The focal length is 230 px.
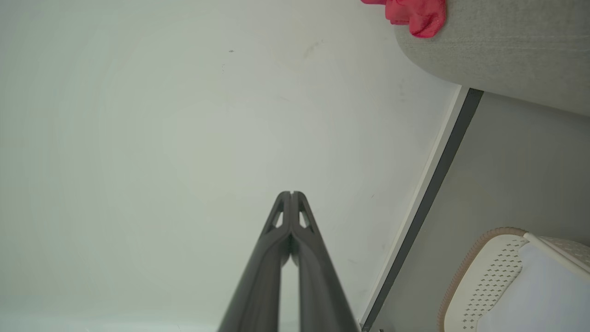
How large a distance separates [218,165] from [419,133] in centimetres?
53.1

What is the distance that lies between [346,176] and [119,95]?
1.903 ft

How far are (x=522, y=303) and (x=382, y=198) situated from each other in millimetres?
369

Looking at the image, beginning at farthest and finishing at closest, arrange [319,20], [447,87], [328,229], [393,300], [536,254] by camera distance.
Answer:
[393,300]
[328,229]
[447,87]
[319,20]
[536,254]

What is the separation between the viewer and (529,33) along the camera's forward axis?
0.15m

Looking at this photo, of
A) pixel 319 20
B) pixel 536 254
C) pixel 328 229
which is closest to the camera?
pixel 536 254

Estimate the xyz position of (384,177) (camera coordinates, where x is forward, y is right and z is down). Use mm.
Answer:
(628, 255, -19)

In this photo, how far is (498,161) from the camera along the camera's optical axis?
49.0cm

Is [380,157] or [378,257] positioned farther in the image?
[378,257]

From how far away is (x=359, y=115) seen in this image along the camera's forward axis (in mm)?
543

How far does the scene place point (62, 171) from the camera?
21.92 inches

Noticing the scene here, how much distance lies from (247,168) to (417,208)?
0.52 meters

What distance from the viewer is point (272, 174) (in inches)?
23.85

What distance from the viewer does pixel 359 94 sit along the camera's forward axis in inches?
20.45

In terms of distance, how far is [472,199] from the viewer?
1.806ft

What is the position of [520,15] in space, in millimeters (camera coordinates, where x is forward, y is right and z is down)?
(150, 168, -124)

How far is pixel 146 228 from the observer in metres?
0.67

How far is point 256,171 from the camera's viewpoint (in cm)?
59.8

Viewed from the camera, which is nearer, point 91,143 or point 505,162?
point 505,162

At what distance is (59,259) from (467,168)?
126.6cm

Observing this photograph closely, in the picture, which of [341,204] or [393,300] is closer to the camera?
[341,204]

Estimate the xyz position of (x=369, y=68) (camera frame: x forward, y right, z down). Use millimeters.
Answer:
(493, 169, -259)

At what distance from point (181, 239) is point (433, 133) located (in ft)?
2.58
